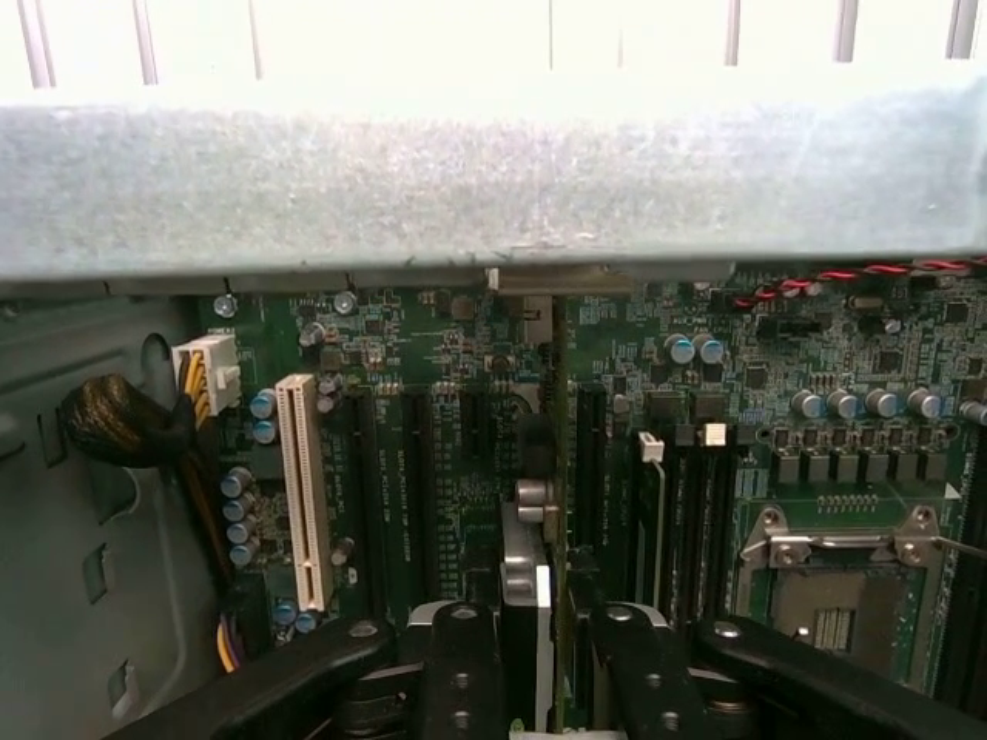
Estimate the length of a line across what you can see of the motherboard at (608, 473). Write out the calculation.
True span ≈ 27.4 cm
Opposite edges: (222, 466), (970, 481)
Span in pixels = √((970 - 222)² + (481 - 466)²) = 748 px
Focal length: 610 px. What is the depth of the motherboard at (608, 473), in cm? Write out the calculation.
Depth = focal length · true span / span in pixels = 610 · 27.4 / 748 = 22.3 cm
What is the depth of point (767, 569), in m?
0.229
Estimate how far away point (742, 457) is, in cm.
20.3
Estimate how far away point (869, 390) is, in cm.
21.2
